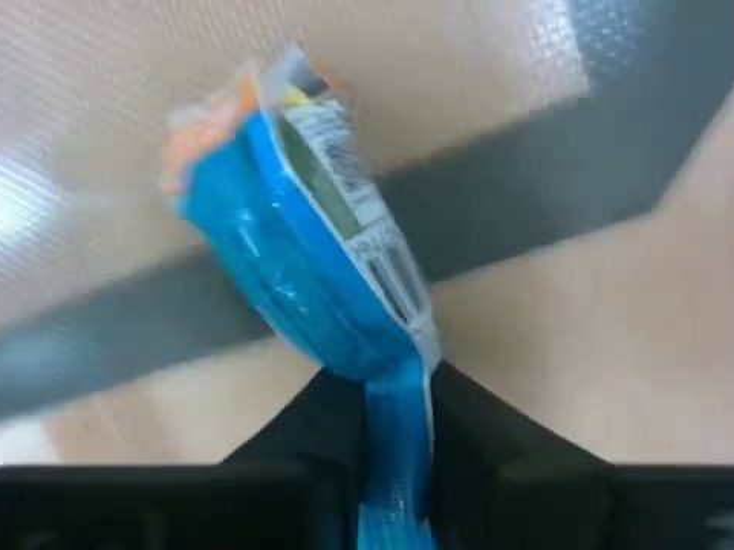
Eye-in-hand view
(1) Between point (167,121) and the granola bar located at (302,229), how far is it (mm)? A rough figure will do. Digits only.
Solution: 46
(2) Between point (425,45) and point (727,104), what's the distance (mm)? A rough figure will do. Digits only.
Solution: 52
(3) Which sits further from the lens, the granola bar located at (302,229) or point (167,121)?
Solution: point (167,121)
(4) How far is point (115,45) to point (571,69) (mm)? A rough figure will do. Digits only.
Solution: 88
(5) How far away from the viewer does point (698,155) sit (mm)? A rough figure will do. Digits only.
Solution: 91
